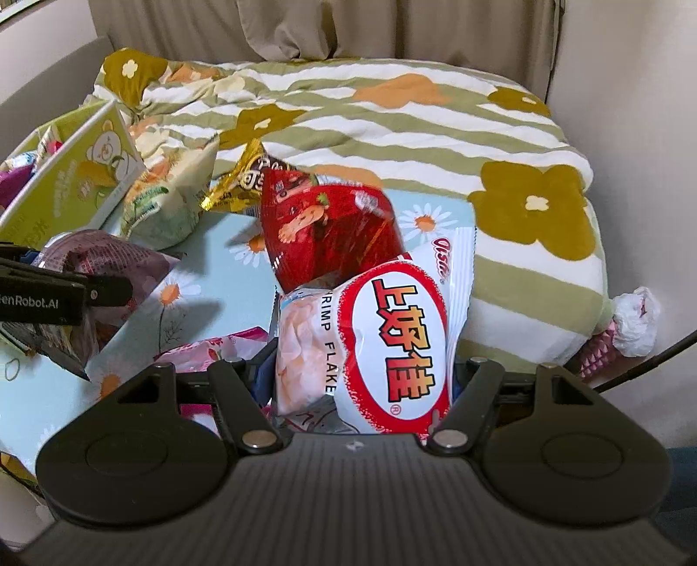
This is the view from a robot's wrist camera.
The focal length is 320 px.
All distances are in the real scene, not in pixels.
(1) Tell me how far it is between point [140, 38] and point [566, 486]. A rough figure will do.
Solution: 191 cm
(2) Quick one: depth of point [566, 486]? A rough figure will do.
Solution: 4 cm
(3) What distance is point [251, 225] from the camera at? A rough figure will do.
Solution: 29 cm
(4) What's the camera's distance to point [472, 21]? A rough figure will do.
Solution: 88 cm
